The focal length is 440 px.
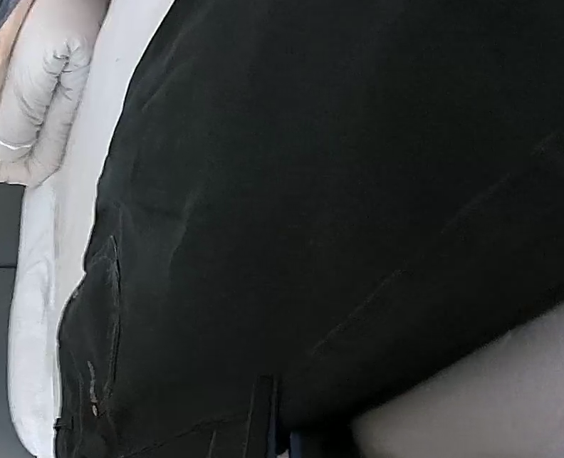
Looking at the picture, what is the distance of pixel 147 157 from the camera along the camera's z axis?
0.229 metres

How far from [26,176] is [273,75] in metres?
1.414

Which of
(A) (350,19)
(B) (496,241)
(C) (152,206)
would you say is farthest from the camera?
(C) (152,206)

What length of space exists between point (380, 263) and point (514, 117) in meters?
0.047

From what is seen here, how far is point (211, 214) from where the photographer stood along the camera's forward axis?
165 millimetres

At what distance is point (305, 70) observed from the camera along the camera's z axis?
0.135 m

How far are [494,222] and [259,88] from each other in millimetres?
101

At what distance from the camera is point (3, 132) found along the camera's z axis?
1089mm

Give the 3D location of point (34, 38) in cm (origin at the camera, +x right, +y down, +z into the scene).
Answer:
(-62.6, -50.3, 92.2)

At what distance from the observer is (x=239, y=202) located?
0.153 m

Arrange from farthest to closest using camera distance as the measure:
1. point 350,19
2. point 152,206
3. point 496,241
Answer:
point 152,206 → point 350,19 → point 496,241

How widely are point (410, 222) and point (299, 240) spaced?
0.127ft

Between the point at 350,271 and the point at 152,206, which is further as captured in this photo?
the point at 152,206

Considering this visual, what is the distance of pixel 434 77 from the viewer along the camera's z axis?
0.096 meters

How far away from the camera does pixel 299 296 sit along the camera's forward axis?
126mm

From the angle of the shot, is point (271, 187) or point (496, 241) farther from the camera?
point (271, 187)

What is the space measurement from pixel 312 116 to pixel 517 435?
103 millimetres

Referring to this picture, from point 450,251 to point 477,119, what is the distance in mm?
30

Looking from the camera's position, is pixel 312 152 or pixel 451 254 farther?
pixel 312 152

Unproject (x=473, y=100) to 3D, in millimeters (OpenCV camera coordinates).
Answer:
(42, -29, 88)

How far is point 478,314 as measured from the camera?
89mm

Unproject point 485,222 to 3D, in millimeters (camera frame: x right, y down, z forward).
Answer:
(42, -2, 83)

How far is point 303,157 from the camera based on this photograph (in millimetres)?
131
